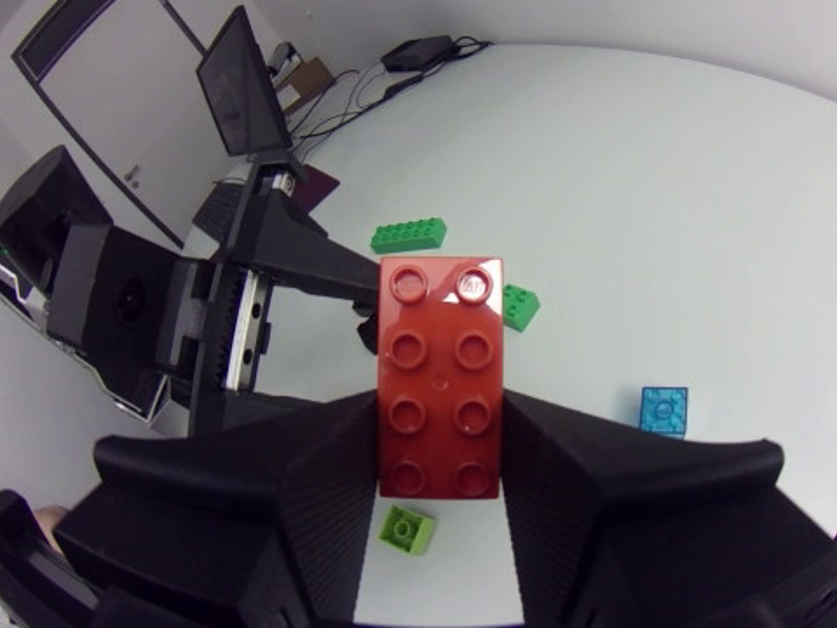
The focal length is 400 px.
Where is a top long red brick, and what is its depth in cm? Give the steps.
Pixel: (440, 374)
Edge pixels: (377, 378), (503, 378)
Apparent size = 503 - 377 = 126 px
Real size ≈ 3.1 cm
Depth = focal length * real size / apparent size = 400 * 3.1 / 126 = 9.8 cm
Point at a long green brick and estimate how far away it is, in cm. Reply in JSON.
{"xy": [410, 231], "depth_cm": 46.9}
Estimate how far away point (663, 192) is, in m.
0.355
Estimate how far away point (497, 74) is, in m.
0.714
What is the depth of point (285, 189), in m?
0.167
